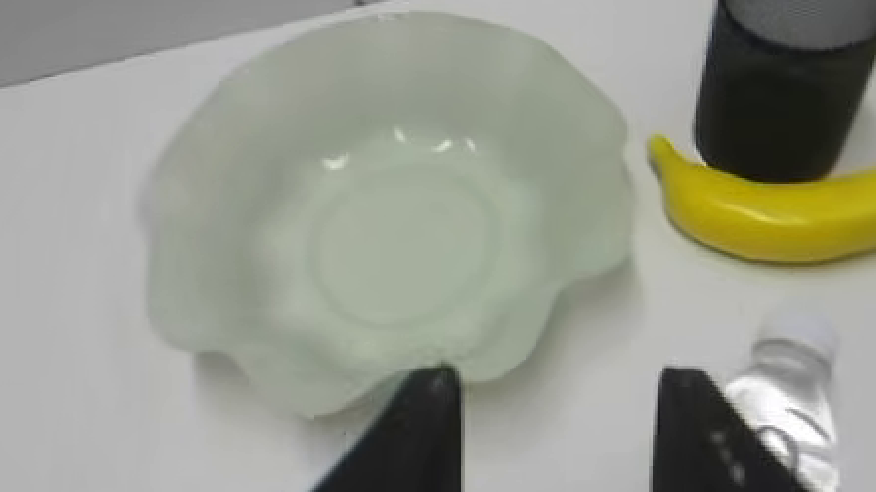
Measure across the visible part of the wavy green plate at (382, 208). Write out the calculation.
Real size: about 20.8 cm
Edge pixels: (147, 258), (623, 157)
Size in the image = sqrt((623 - 147)^2 + (258 - 157)^2) = 487 px
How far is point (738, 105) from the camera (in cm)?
44.8
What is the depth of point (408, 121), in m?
0.500
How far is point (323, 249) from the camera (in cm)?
46.6
